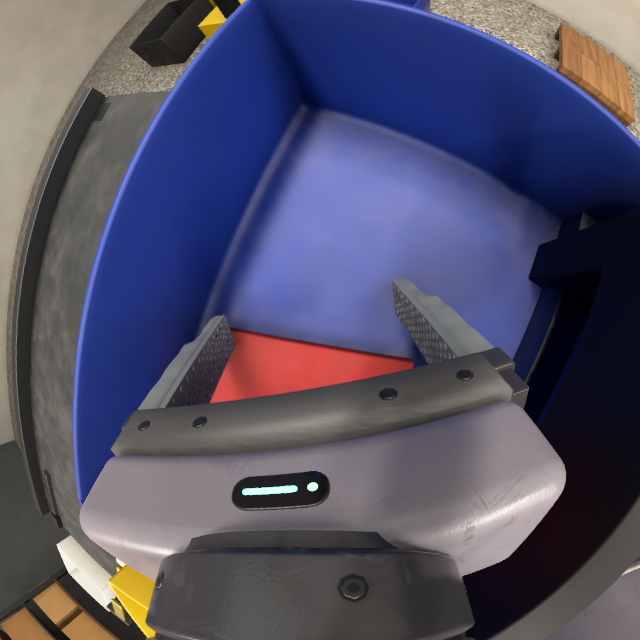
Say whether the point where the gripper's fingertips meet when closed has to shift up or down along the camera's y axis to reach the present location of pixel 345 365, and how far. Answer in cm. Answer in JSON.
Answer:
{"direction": "down", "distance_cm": 3.3}

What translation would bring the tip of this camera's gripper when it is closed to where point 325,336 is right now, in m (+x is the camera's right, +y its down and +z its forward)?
(0.010, 0.015, 0.011)

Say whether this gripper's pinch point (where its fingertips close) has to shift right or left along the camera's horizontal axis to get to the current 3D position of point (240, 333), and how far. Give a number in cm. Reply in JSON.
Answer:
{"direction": "left", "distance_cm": 4.8}

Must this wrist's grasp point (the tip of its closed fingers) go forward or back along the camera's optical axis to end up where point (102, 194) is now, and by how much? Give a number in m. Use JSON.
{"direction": "forward", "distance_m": 0.072}

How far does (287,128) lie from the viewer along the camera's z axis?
18.6 cm

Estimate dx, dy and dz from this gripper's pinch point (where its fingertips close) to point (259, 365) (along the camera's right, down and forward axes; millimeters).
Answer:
(-35, 35, 6)

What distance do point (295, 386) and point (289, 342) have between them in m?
0.03

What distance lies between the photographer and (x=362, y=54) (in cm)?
10.8

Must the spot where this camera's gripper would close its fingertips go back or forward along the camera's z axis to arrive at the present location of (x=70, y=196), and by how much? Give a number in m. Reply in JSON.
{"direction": "forward", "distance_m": 0.091}

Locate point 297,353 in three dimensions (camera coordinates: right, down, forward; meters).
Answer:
(-0.015, 0.022, 0.187)

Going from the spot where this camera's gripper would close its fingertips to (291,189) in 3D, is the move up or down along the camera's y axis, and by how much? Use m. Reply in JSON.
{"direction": "up", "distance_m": 0.090}

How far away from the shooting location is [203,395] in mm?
131

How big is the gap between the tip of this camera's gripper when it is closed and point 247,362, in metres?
0.06

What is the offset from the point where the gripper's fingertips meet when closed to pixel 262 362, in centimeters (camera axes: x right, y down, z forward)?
(-3.3, 3.3, 0.6)

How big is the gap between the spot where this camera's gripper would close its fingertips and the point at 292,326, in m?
0.02

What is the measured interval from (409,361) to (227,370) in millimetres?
125

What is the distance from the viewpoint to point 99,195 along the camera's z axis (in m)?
0.26

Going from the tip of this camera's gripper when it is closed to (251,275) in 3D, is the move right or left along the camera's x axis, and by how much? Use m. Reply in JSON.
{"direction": "left", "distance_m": 0.043}

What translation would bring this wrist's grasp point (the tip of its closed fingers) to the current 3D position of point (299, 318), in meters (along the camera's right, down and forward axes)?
(-0.008, 0.003, 0.013)
